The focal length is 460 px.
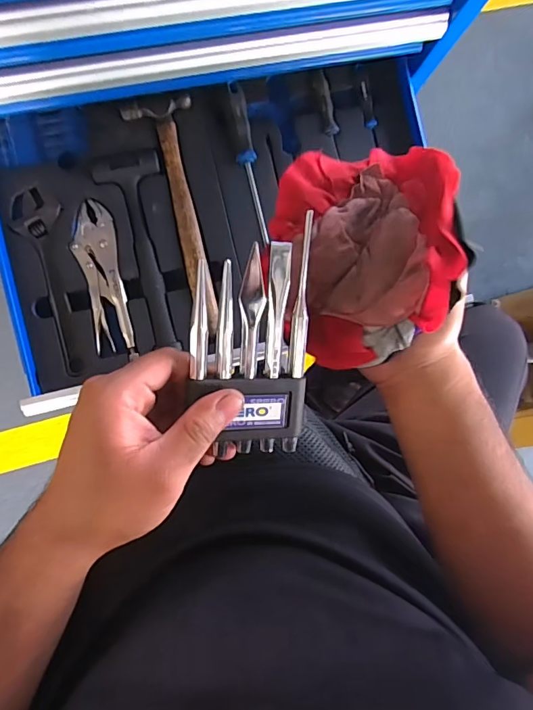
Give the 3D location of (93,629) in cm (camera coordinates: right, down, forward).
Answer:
(-10.9, 17.2, 28.6)

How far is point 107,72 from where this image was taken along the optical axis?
0.58 metres

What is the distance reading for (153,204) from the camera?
621 millimetres

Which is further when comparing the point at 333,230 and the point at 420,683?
the point at 333,230

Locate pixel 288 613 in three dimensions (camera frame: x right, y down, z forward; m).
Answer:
(0.012, 0.142, 0.251)

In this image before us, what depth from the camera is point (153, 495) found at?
242mm

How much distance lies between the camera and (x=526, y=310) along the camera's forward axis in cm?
141.8

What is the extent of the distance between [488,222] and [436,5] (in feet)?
3.45

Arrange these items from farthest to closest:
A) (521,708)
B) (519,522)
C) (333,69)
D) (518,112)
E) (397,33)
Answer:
(518,112) > (333,69) > (397,33) > (519,522) > (521,708)

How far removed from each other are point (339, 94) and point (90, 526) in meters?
0.66

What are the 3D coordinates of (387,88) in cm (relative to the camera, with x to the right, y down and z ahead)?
(17.6, -38.7, 66.5)

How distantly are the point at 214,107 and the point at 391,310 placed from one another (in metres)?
0.49

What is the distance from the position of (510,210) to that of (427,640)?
4.951 ft

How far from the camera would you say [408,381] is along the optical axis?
0.32 meters

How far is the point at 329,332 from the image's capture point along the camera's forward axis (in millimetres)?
322

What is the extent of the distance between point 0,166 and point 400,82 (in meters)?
0.57

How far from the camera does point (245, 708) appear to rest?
207 millimetres

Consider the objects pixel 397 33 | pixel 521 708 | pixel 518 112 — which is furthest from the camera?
pixel 518 112

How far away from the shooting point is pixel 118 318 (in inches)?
24.02

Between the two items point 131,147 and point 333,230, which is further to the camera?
point 131,147

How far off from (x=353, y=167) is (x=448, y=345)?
5.58 inches

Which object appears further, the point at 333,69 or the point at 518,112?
the point at 518,112

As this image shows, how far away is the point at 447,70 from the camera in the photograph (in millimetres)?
1429
